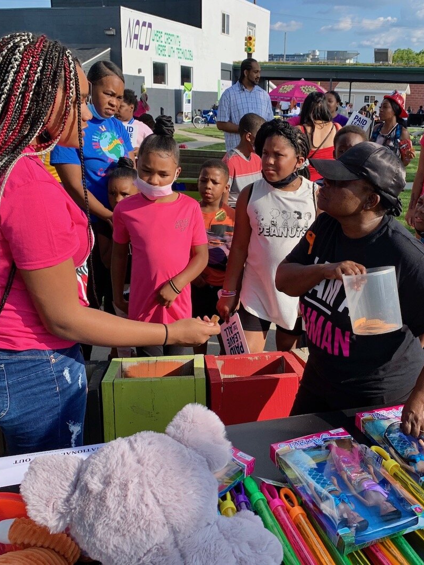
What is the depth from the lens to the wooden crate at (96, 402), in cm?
235.9
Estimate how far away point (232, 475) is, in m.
1.27
